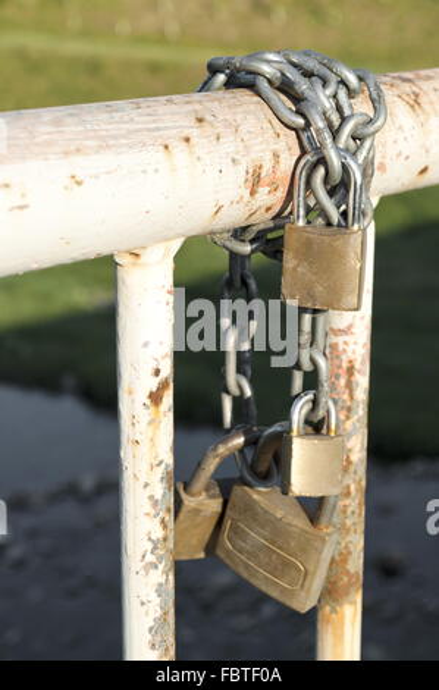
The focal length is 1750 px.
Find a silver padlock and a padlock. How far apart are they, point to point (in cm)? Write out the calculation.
Silver padlock: pixel (311, 454), depth ≈ 125.7 cm
Padlock: pixel (278, 543), depth ≈ 135.4 cm
Gap in the image plane ≈ 7.8 cm
Depth gap = 135.4 - 125.7 = 9.7 cm
Total distance = √(gap in the image plane² + depth gap²) = √(7.8² + 9.7²) = 12.4 cm
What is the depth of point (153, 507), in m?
1.21
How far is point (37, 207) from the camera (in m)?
1.03
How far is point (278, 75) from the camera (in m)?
1.17
